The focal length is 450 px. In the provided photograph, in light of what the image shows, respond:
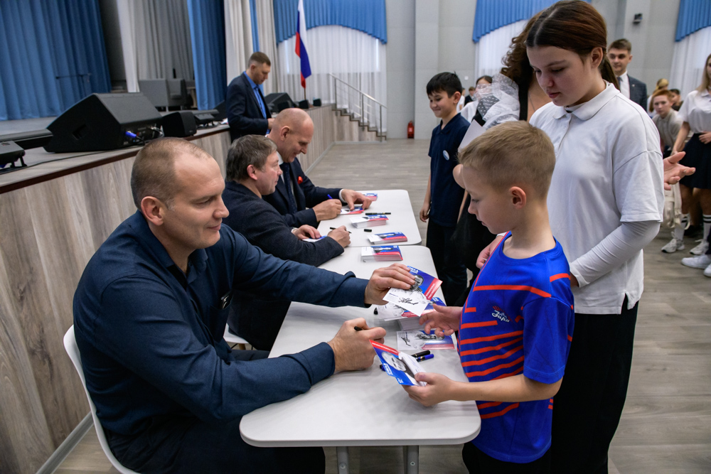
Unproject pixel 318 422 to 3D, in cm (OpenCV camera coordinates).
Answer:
(-8, 39, 94)

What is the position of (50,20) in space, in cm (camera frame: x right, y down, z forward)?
(-467, -332, 684)

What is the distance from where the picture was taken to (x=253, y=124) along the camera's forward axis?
406 cm

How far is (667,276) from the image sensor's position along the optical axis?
3.54m

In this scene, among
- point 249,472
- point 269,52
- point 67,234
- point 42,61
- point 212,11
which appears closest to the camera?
point 249,472

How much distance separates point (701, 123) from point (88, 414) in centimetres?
458

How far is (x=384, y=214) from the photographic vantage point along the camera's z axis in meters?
2.54

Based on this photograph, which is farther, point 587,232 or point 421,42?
point 421,42

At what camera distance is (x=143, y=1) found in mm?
8094

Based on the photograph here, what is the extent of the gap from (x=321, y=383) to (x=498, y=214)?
570 millimetres

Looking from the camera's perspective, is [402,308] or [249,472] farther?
[402,308]

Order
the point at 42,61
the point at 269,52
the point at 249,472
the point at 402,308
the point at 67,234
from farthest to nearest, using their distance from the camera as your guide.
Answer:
the point at 269,52 → the point at 42,61 → the point at 67,234 → the point at 402,308 → the point at 249,472

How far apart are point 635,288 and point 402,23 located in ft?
38.7

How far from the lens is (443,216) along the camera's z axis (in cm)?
272

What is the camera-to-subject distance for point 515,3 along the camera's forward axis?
11086 mm

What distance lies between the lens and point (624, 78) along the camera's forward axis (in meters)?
3.64

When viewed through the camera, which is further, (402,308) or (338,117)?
(338,117)

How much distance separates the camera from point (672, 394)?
2.17 metres

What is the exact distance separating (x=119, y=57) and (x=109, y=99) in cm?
689

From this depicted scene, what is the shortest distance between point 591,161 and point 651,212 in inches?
7.3

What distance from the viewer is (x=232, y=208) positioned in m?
1.89

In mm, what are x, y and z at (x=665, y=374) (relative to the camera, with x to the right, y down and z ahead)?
(1616, 716, 2334)

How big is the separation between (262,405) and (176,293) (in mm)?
352
